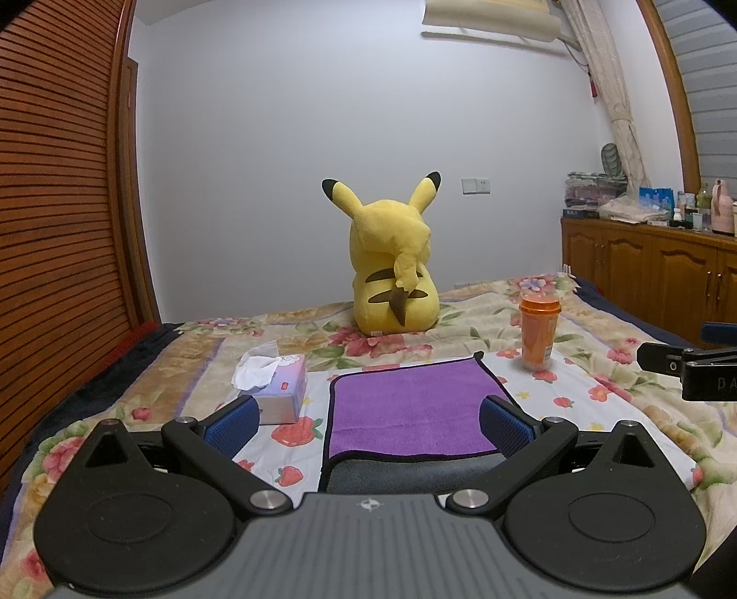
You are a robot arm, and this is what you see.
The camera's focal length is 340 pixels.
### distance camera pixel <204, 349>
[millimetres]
833 millimetres.

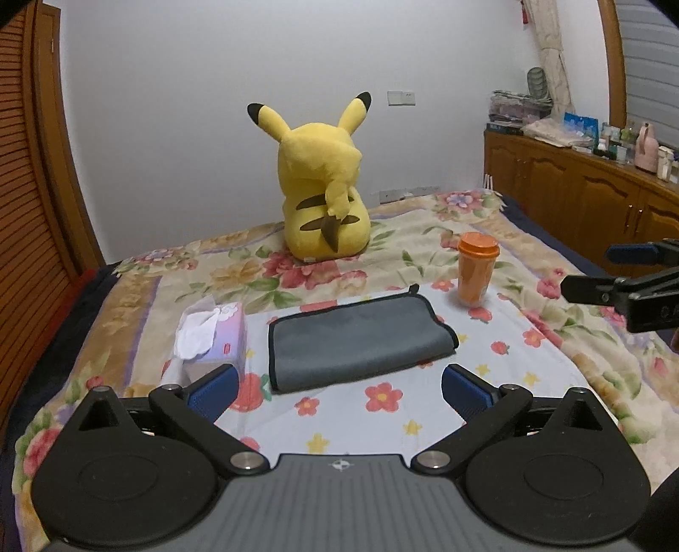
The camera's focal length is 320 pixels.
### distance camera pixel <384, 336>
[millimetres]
511 millimetres.

